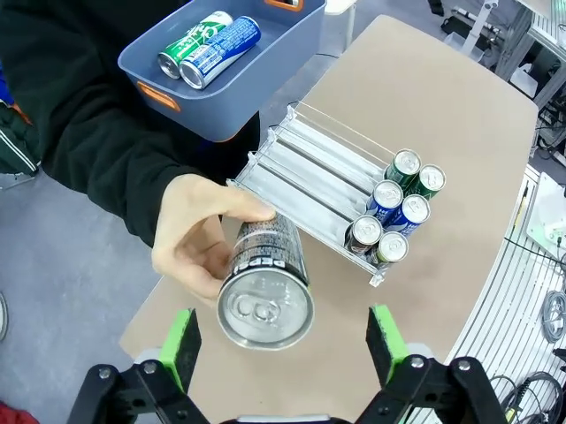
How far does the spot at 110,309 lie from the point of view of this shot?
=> Close to 148.5 cm.
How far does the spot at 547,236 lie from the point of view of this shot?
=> Close to 71.9 cm.
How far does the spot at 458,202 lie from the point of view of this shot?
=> Close to 65.7 cm.
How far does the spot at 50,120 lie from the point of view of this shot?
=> Close to 32.7 cm.
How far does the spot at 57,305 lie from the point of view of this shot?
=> Close to 148.9 cm.
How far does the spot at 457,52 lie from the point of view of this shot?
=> Close to 79.3 cm.
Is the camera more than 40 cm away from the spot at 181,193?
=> no
